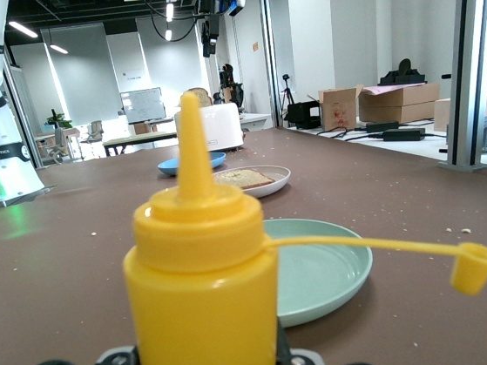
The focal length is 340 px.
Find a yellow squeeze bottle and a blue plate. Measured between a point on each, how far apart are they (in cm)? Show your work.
Yellow squeeze bottle: pixel (201, 267), depth ≈ 8.4 cm
Blue plate: pixel (168, 167), depth ≈ 91.2 cm
Gap in the image plane ≈ 22.9 cm
Depth gap = 91.2 − 8.4 = 82.8 cm
Distance = √(gap in the image plane² + depth gap²) = √(22.9² + 82.8²) = 85.9 cm
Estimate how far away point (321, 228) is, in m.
0.391
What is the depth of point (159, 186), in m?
0.824
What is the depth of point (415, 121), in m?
1.306
